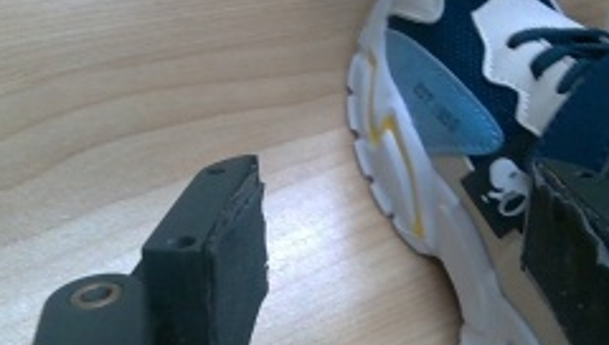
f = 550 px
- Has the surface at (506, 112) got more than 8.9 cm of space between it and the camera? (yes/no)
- Yes.
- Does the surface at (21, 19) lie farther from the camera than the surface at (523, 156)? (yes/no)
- Yes.
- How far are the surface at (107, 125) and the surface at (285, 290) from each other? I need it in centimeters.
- 7.3 cm.
